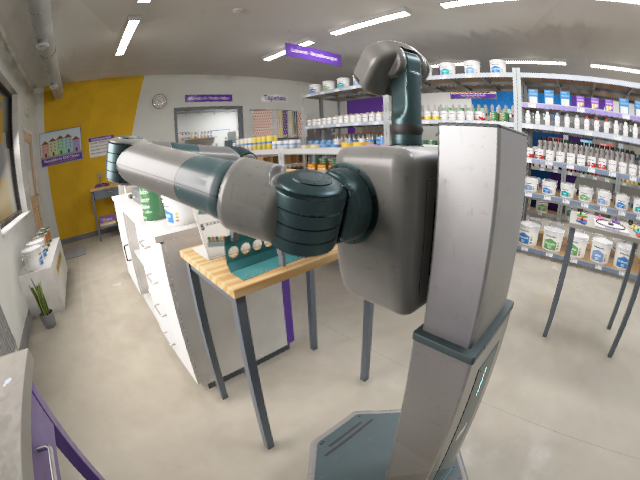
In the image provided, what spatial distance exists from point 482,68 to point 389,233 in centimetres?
642.7

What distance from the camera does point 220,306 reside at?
1456 millimetres

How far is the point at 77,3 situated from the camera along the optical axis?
1573 millimetres

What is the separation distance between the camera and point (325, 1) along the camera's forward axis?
8.682 ft

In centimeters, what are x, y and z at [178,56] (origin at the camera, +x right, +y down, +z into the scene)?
(-228.4, -296.3, 397.2)

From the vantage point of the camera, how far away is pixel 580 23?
6.387ft

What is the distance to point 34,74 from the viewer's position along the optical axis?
265.8 cm

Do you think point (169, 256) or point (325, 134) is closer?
point (169, 256)

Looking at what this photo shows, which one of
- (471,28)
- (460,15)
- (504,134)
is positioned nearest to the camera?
(504,134)

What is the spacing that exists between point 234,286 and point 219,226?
35.2 cm

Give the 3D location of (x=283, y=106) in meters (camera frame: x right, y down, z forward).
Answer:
(-0.890, -3.255, 6.964)

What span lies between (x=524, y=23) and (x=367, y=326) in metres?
3.923

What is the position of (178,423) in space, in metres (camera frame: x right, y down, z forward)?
(-0.716, 0.928, 1.245)

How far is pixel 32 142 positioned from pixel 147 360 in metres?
4.459

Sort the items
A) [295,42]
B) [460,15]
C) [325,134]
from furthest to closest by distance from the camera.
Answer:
[325,134]
[295,42]
[460,15]

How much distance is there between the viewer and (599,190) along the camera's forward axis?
96.16 inches

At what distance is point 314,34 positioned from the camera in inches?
146.80

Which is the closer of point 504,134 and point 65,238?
point 504,134

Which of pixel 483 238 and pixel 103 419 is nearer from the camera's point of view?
pixel 483 238

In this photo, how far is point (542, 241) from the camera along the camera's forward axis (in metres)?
3.315

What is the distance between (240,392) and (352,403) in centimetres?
60.8

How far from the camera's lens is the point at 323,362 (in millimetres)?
1752

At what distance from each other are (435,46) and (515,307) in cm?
411.8
